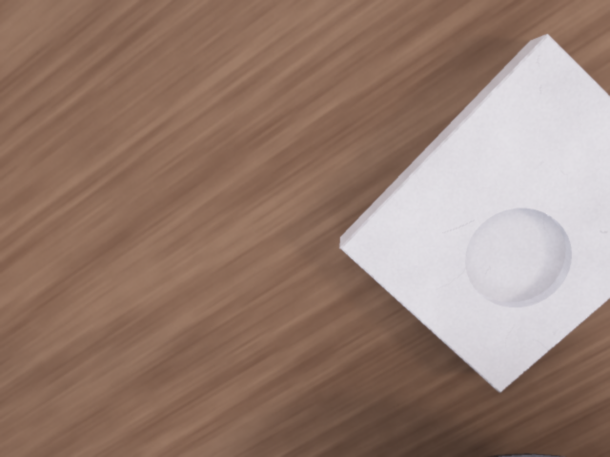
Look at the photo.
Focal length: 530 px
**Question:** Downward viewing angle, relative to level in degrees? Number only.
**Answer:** 77

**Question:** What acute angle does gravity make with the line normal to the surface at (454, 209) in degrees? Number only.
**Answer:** 0

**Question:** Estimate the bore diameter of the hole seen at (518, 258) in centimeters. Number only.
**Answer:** 3

